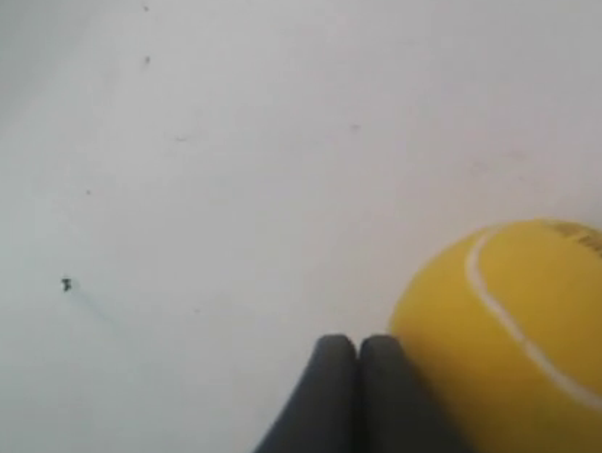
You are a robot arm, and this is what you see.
Can you tell how far point x=100, y=325 is from the camera?
Point x=100, y=325 sits about 18.8 centimetres away.
What is the true 3D distance from point x=100, y=325 to point x=60, y=182?
The distance is about 3.8 centimetres.
please estimate depth for point x=60, y=182
It's about 19.1 centimetres away.
